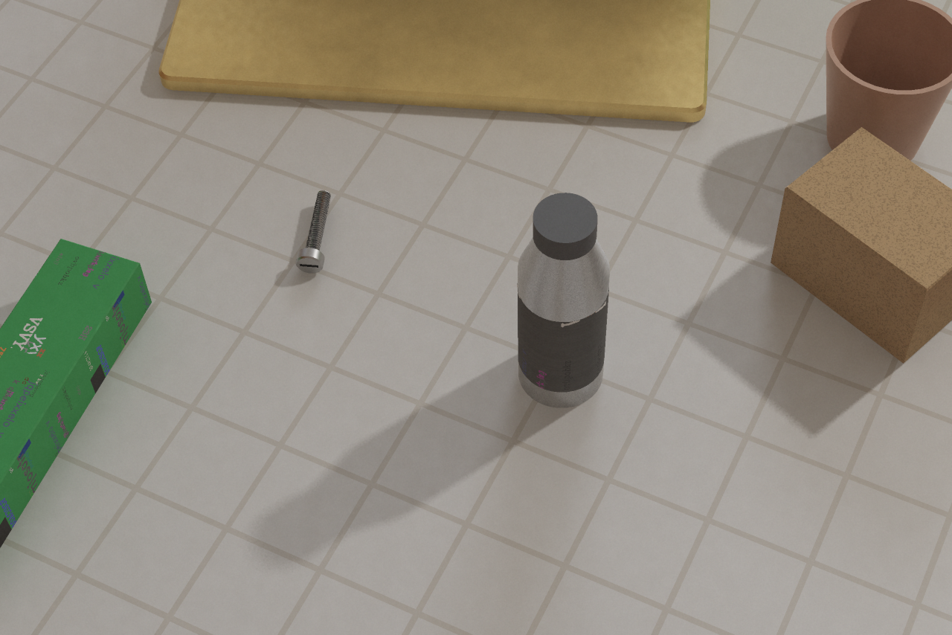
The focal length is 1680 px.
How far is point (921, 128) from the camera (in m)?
0.926
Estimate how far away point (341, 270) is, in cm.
92.6
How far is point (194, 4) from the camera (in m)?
1.034
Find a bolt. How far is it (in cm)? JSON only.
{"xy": [312, 250], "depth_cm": 91.5}
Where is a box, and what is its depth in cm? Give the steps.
Location: (872, 242)
Edges: (828, 306), (929, 174)
Span in the image = √((929 - 828)² + (306 - 174)²) = 166 px
Actual span ≈ 8.7 cm
Depth = focal length × actual span / span in the image = 1680 × 8.7 / 166 = 88.0 cm
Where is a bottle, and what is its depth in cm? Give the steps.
Location: (562, 303)
Edges: (518, 300), (608, 300)
Span in the image = 608 - 518 = 90 px
Actual span ≈ 4.3 cm
Depth = focal length × actual span / span in the image = 1680 × 4.3 / 90 = 80.3 cm
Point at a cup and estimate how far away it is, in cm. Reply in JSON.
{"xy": [888, 61], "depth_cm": 96.1}
